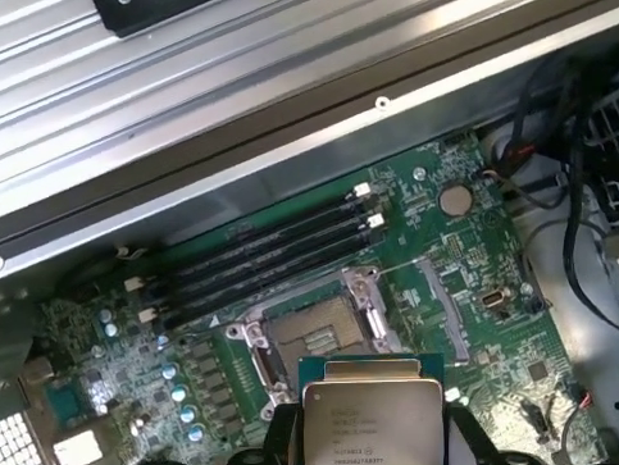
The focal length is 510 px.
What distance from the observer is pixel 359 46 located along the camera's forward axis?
355 millimetres

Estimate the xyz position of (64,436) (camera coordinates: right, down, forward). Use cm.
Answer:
(-14.5, 12.1, 29.6)

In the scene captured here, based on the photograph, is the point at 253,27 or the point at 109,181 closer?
the point at 109,181

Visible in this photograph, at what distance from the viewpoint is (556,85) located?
31.8cm

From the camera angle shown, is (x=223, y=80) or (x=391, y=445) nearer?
(x=391, y=445)

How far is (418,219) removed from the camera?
324 mm

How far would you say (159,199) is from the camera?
170 mm

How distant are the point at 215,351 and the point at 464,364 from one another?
0.523ft

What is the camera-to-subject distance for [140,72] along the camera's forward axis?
357 mm

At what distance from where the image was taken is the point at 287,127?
0.17 m

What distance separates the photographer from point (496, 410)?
31.3cm

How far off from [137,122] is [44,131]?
64 mm

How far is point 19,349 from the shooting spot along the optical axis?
0.860 ft

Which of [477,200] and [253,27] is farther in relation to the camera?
[253,27]

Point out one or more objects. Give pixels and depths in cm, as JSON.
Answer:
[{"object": "socket", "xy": [312, 328], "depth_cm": 31.3}, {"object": "green motherboard", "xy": [477, 273], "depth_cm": 32.0}, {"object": "coin battery", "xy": [454, 199], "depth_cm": 31.9}, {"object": "cpu", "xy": [371, 436], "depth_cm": 13.3}, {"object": "ribbed metal table", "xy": [183, 55], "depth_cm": 35.8}, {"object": "case wall", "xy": [247, 163], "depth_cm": 17.1}]

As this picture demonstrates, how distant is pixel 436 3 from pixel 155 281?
0.27m

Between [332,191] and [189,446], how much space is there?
0.610 ft

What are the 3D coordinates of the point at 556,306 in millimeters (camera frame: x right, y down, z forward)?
(168, 51, 331)
